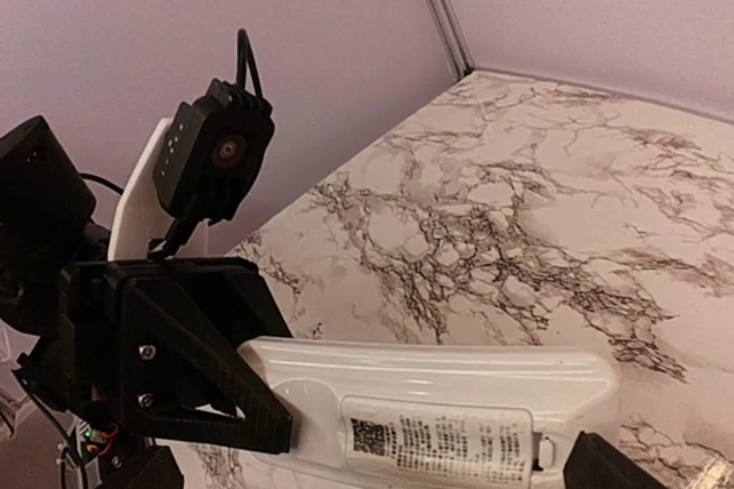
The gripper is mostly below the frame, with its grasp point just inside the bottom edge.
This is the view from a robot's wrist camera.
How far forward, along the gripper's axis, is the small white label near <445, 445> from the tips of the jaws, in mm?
16 millimeters
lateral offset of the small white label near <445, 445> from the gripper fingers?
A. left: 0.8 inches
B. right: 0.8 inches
B
